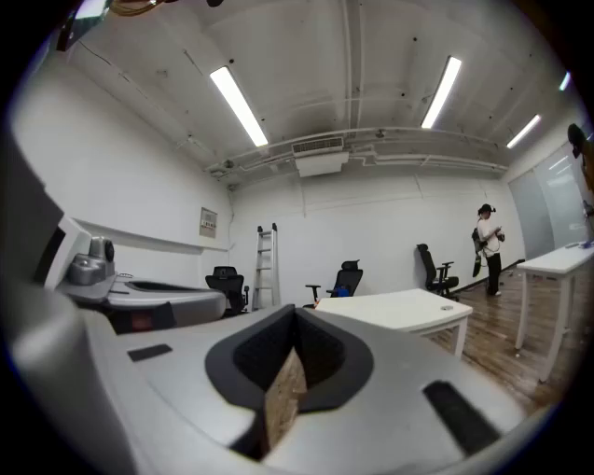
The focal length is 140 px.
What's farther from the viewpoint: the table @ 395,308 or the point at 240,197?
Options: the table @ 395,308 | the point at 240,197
the point at 240,197
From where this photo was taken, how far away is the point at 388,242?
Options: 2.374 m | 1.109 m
2.374 m
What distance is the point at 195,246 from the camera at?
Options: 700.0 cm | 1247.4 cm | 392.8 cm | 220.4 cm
220.4 cm
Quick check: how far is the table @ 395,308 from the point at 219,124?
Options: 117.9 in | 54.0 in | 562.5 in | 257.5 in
117.9 in
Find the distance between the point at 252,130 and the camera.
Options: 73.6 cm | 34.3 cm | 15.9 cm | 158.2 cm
158.2 cm
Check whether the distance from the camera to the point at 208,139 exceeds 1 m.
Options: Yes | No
Yes
